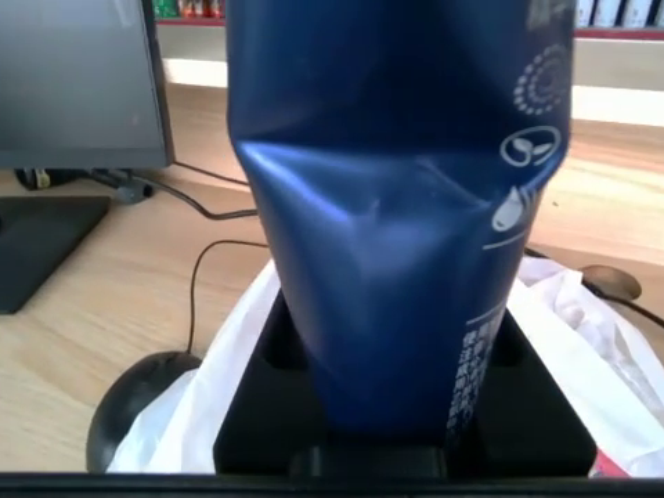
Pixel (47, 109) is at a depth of 0.37 m.
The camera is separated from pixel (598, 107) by 0.26 m.
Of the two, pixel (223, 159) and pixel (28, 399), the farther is pixel (223, 159).
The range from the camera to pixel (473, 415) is 0.07 m.
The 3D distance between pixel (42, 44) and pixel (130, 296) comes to 0.21 m.
